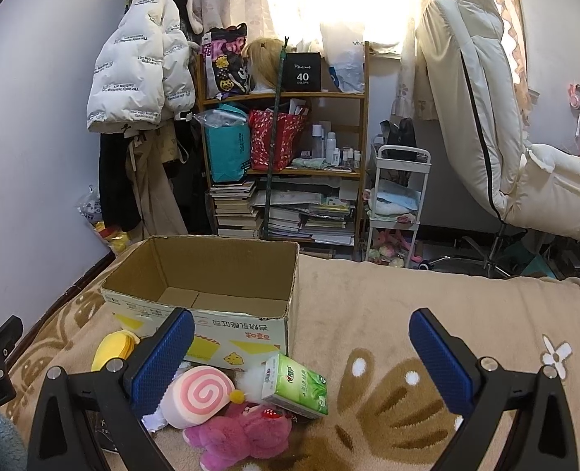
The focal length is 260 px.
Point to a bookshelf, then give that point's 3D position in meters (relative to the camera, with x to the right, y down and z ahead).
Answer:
[317, 173], at (0.111, -0.251, 1.017)

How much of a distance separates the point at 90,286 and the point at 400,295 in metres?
0.64

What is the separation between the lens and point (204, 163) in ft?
3.80

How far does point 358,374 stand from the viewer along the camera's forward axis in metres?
0.28

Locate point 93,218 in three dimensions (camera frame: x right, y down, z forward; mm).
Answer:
(-910, -81, 923)

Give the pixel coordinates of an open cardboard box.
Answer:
[204,305]

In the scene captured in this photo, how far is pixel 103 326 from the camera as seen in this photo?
332 millimetres

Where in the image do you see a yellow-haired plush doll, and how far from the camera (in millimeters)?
[115,346], 231 millimeters

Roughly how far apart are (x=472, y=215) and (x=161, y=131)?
1659 millimetres

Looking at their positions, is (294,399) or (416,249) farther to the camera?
(416,249)

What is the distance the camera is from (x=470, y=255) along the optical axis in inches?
41.22

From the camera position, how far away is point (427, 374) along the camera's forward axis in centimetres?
26.2

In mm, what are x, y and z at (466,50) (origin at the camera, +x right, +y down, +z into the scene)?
(450, -484, 408)

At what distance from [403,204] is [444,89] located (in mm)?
463

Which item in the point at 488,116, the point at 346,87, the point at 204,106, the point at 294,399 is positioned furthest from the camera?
the point at 204,106

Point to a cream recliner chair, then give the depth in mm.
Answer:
(510, 136), 438 mm

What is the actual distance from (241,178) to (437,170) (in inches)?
38.13

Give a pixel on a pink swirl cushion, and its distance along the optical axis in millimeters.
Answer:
[197,395], 206 millimeters

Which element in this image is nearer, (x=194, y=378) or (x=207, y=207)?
(x=194, y=378)

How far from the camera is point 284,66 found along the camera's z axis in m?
0.83

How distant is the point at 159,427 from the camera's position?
0.631 feet

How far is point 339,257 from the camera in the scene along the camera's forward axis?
117.4 centimetres

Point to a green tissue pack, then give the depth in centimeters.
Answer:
[297,386], 22.3 centimeters
